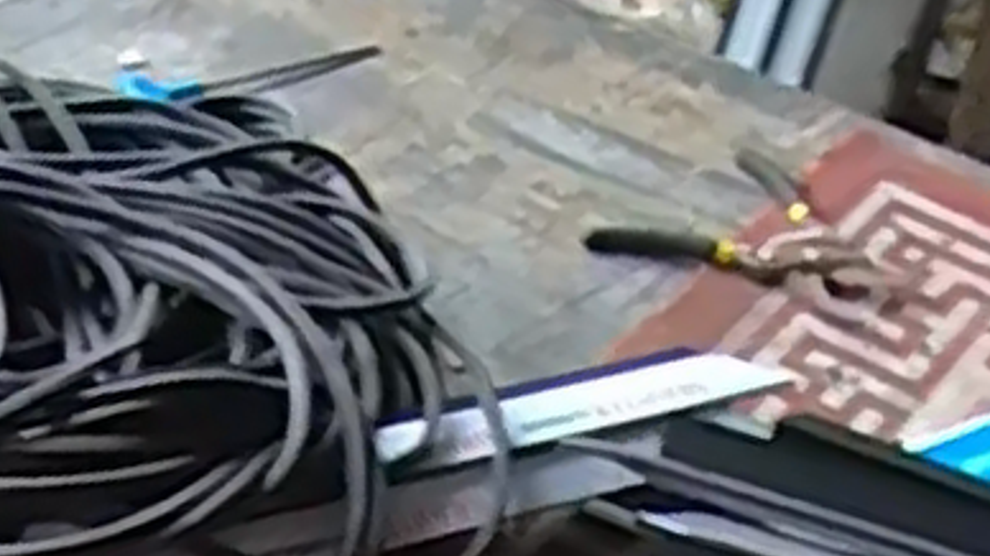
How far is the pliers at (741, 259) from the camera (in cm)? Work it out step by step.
Opposite edges: (586, 232), (906, 292)
Physical size parallel to the image plane: about 21.2 cm
Apparent size = sqrt((906 - 586)^2 + (292 - 232)^2) = 326 px
Focal length: about 1670 px
Distance = focal length * physical size / apparent size = 1670 * 21.2 / 326 = 108.6 cm
